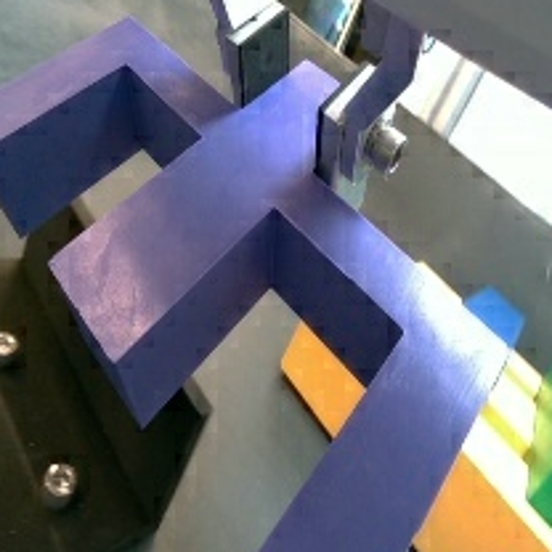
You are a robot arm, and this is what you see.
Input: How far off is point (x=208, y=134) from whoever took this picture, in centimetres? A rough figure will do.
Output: 13
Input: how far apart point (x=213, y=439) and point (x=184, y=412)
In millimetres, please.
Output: 68
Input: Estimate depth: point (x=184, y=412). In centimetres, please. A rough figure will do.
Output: 14
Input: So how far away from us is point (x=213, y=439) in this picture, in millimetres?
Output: 201
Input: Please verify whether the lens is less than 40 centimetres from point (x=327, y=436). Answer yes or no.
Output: Yes.
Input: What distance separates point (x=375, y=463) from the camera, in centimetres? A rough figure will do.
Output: 8
